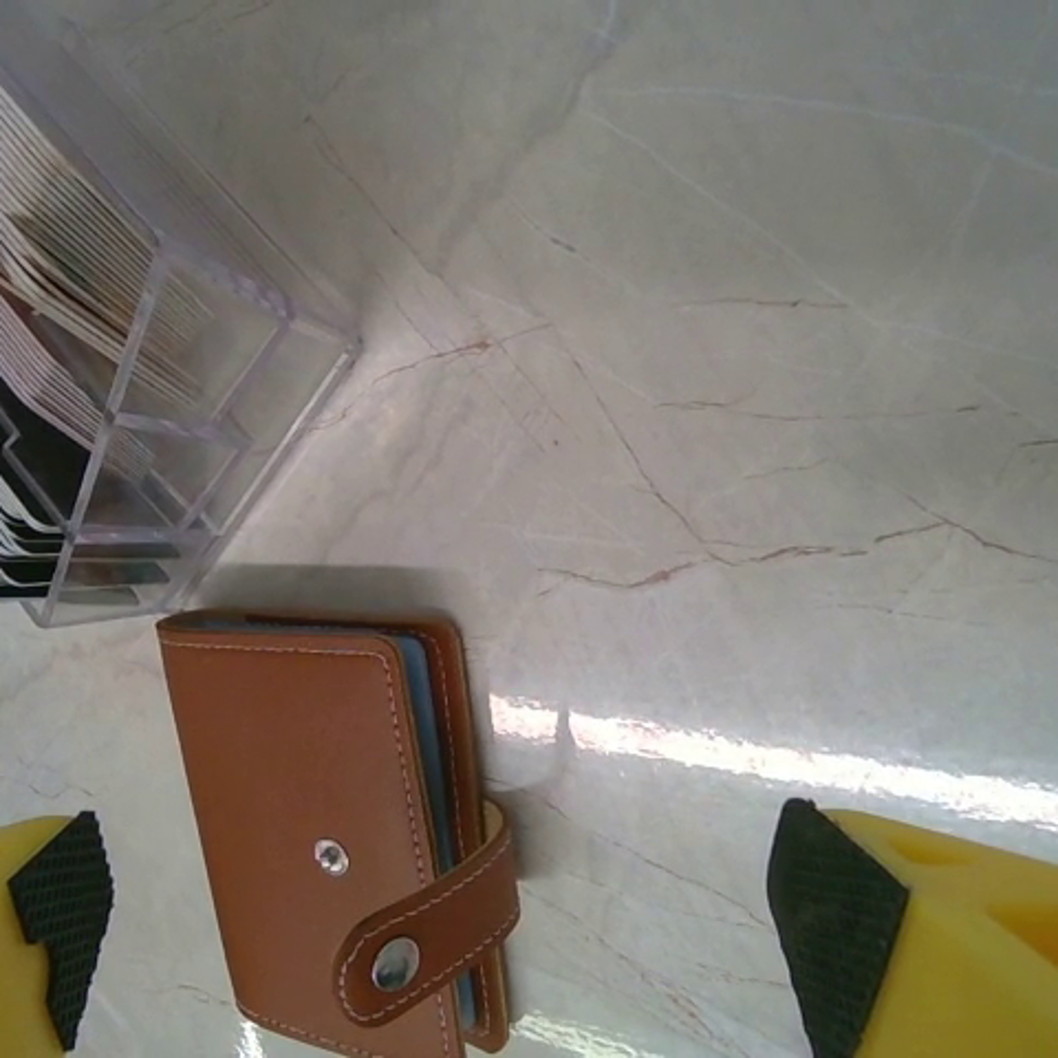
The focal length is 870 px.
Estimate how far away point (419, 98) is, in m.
0.157
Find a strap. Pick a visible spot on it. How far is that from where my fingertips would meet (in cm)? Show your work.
Where the fingertips would meet: pixel (439, 858), depth ≈ 9.3 cm
Strap: pixel (459, 915), depth ≈ 16.5 cm
Forward = object depth − fingertip depth = 16.5 − 9.3 = 7.2 cm
Right of the fingertips ≈ 0.5 cm
Down from the fingertips ≈ 3.8 cm
Distance = √(forward² + right² + down²) = √(7.2² + 0.5² + 3.8²) = 8.2 cm
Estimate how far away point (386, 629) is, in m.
0.187
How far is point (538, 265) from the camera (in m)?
0.154
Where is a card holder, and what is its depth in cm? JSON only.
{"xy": [360, 858], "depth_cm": 18.9}
